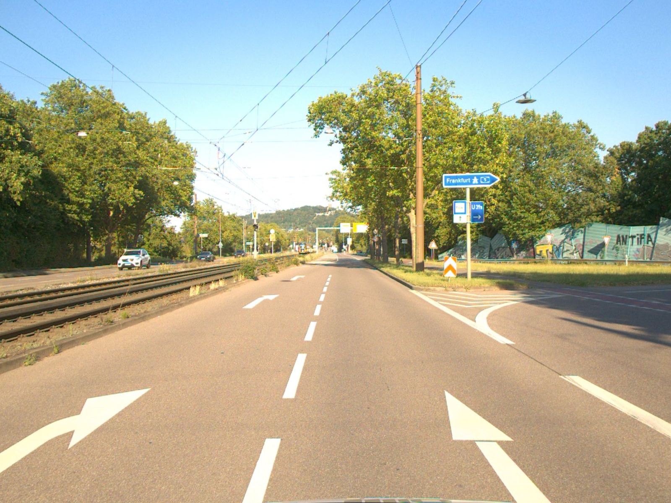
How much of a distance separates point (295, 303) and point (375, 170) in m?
30.4

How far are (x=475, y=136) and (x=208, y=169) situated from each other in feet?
56.2

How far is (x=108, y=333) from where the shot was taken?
12.1 meters

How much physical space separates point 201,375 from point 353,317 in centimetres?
755

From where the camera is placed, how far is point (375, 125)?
4327 centimetres

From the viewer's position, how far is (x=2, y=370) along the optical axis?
8.30m

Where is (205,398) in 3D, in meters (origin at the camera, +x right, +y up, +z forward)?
(-1.34, -1.45, 7.04)

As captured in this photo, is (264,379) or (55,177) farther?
(55,177)

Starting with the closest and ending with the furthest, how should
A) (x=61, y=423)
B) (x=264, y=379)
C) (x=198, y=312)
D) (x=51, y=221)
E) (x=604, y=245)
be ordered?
(x=61, y=423), (x=264, y=379), (x=198, y=312), (x=51, y=221), (x=604, y=245)

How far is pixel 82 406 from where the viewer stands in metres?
6.75

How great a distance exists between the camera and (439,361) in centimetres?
964

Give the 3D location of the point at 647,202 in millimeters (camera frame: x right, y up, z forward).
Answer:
(34584, 5213, 73685)

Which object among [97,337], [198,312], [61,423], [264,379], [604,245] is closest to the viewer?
[61,423]

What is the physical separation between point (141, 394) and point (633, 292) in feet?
80.4

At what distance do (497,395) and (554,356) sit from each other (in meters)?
3.27

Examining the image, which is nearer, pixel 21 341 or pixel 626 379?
pixel 626 379

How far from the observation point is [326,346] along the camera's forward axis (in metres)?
10.9

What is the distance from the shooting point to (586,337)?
12.7 meters

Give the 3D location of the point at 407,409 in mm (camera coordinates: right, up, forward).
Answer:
(721, -1500, 6736)

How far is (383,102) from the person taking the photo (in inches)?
1684

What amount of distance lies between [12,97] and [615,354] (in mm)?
57421

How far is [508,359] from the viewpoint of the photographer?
387 inches

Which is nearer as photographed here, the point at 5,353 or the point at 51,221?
the point at 5,353
